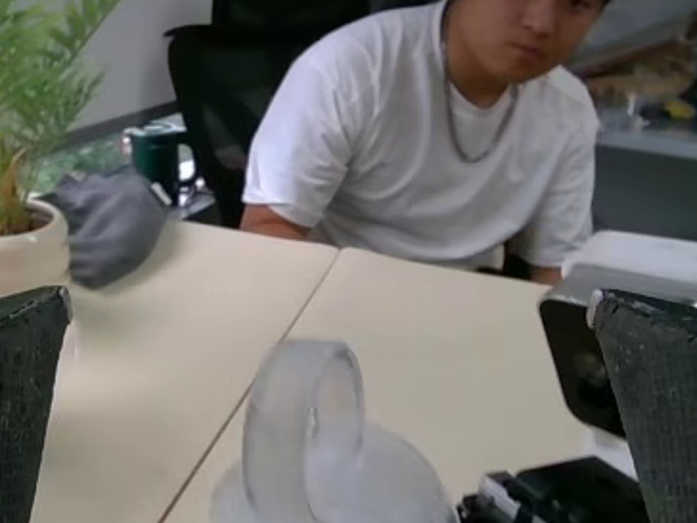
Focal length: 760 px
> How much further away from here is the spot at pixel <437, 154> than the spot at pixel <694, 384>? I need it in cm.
95.4 cm
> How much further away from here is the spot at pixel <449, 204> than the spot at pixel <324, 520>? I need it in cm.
95.7 cm
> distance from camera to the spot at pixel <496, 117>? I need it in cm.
105.3 cm
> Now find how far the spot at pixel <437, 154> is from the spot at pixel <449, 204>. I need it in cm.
7.4 cm
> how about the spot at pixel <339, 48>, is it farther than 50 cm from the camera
Yes
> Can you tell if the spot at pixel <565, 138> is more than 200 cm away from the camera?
No
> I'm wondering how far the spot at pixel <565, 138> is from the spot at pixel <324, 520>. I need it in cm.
105.2 cm
